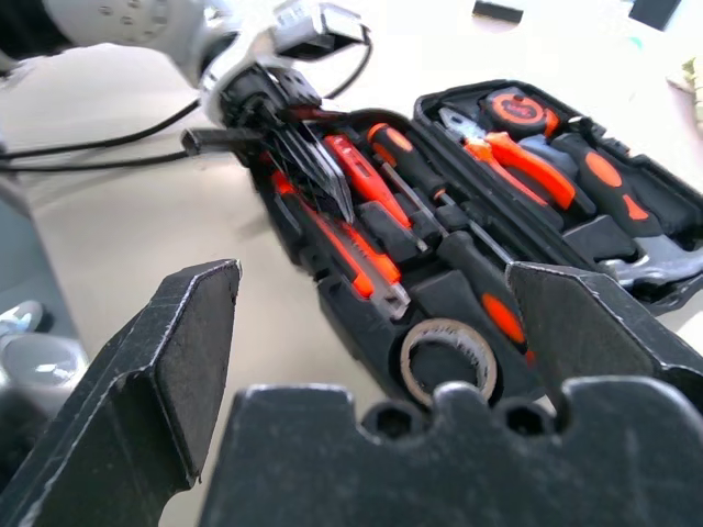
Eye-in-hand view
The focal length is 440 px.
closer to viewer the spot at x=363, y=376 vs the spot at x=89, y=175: The spot at x=363, y=376
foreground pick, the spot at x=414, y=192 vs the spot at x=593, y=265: The spot at x=593, y=265
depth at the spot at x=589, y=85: 44.5 cm
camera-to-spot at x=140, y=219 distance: 29.1 cm
